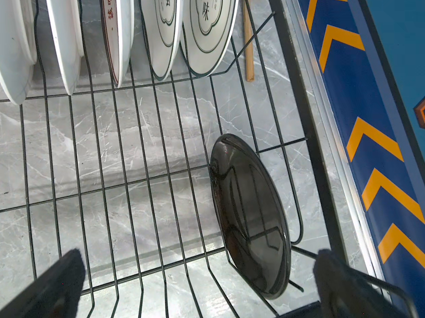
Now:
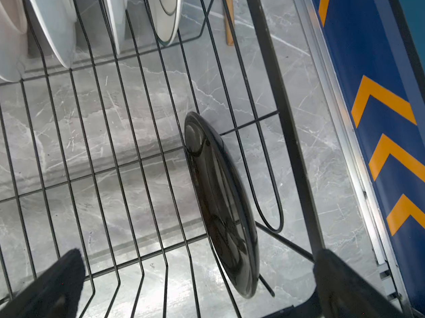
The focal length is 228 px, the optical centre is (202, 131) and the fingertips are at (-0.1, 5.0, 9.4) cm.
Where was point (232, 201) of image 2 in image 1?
[265, 210]
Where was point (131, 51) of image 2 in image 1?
[166, 78]
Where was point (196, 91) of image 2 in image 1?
[219, 117]
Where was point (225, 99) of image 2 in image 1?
[248, 126]
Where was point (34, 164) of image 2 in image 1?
[69, 171]
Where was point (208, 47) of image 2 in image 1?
[230, 81]
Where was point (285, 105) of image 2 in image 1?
[314, 133]
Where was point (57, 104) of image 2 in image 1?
[96, 117]
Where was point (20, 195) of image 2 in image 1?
[54, 199]
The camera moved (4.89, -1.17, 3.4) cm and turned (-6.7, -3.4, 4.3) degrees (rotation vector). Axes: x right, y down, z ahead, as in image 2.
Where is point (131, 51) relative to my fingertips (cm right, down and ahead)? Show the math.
Match in image 1: (166, 78)
Lens distortion: small
Without the rotation = (166, 78) rotated by (6.7, 3.4, -4.3) degrees = (174, 52)
Disparity in x = 174 − 131 = 43 px
Pixels from centre = 174 − 202 = -28 px
Depth = (focal length × move right − pixels from centre × move ahead) ÷ disparity = (228 × 4.89 − (-28) × 3.4) ÷ 43 = (1114.92 − (-95.2)) ÷ 43 = 1210.12 ÷ 43 = 28.1 cm
Right of the camera ≈ -8.8 cm
Down from the camera ≈ -9.3 cm
Offset = (right, down, depth) − fingertips = (-8.8, -9.3, 28.1) − (-0.1, 5.0, 9.4) = (-8.7, -14.3, 18.7) cm
Between the fingers? no
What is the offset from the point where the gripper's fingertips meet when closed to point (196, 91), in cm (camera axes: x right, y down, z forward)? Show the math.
Match in image 1: (219, 117)
Lens distortion: small
Without the rotation = (219, 117) rotated by (6.7, 3.4, -4.3) degrees = (231, 88)
Disparity in x = 231 − 196 = 35 px
Pixels from centre = 231 − 202 = 29 px
Depth = (focal length × move right − pixels from centre × move ahead) ÷ disparity = (228 × 4.89 − 29 × 3.4) ÷ 35 = (1114.92 − 98.6) ÷ 35 = 1016.32 ÷ 35 = 29.0 cm
Right of the camera ≈ -0.8 cm
Down from the camera ≈ -4.8 cm
Offset = (right, down, depth) − fingertips = (-0.8, -4.8, 29.0) − (-0.1, 5.0, 9.4) = (-0.7, -9.8, 19.6) cm
Between the fingers? no
